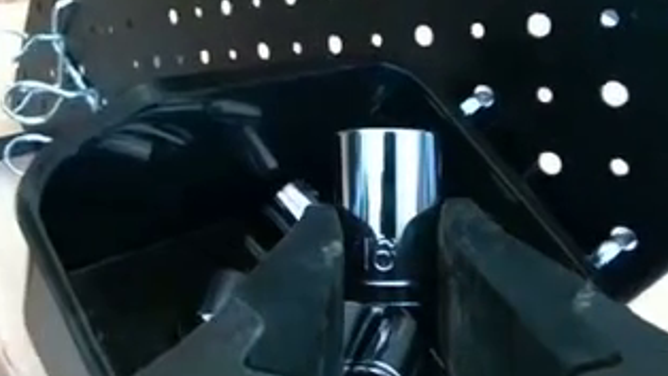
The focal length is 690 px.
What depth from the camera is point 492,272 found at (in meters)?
0.083

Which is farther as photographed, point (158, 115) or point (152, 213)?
point (152, 213)

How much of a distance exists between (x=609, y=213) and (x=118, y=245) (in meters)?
0.122

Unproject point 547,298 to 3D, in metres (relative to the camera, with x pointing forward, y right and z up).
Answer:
(0.076, 0.023, -0.012)

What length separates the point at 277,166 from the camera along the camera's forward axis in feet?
0.612

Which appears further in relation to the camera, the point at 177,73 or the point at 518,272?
the point at 177,73

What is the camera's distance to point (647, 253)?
0.554 ft

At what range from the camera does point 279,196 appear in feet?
0.630

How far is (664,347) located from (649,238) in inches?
4.37

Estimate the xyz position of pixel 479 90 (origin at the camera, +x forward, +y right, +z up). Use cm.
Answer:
(18.8, 4.0, 2.7)

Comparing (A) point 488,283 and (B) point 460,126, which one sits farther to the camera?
(B) point 460,126

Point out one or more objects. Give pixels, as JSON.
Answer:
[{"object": "small black bin", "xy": [194, 255]}]

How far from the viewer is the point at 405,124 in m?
0.189

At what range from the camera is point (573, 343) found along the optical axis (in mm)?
67

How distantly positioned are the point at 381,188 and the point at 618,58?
8.4cm

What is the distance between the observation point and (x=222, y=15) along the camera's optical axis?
0.257m

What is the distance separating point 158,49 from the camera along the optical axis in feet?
0.954
